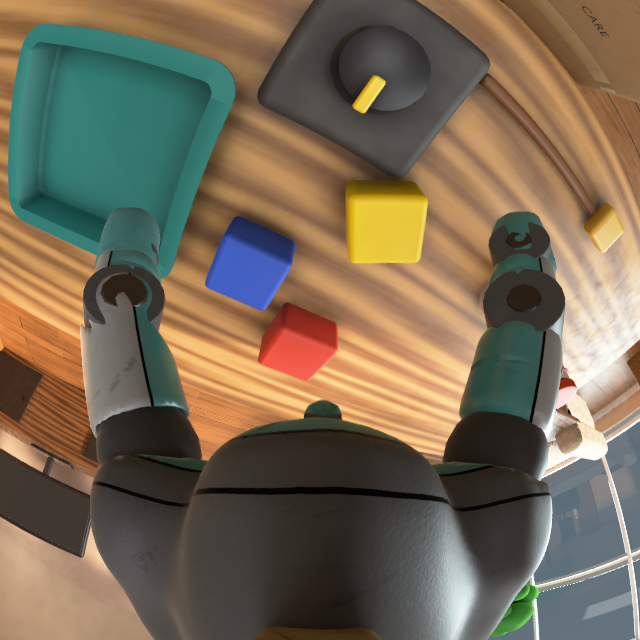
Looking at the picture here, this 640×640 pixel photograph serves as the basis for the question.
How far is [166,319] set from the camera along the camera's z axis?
1.634 feet

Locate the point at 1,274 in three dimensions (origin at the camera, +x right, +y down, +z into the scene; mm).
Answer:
(-695, -99, 418)

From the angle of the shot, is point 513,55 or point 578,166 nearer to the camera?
point 513,55

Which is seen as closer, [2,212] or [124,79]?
[124,79]

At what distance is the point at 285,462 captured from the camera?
0.030m

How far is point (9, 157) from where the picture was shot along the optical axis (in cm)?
22.1

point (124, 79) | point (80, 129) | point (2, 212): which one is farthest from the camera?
point (2, 212)

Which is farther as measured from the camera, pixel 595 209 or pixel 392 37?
pixel 595 209

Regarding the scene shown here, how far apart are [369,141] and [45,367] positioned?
324.2 centimetres

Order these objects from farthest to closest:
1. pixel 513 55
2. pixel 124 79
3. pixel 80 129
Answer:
1. pixel 80 129
2. pixel 124 79
3. pixel 513 55

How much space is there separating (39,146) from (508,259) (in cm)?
53.0

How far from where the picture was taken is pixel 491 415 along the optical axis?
0.055 metres

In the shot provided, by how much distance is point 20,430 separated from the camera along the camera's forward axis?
166.7 cm

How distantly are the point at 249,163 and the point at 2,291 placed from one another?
68.1 centimetres

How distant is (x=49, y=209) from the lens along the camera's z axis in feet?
1.002

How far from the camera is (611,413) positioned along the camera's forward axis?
2.332 meters

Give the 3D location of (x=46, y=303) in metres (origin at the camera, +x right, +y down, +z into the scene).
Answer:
(-0.576, -0.035, 0.476)

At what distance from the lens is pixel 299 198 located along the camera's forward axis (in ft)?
1.153

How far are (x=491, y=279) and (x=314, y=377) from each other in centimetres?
53.2

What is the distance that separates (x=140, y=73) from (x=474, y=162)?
401 mm

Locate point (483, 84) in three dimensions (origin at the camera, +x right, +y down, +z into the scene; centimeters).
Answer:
(17.1, -24.6, 22.8)

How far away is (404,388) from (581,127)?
0.566m

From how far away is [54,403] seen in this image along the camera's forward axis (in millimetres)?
2018
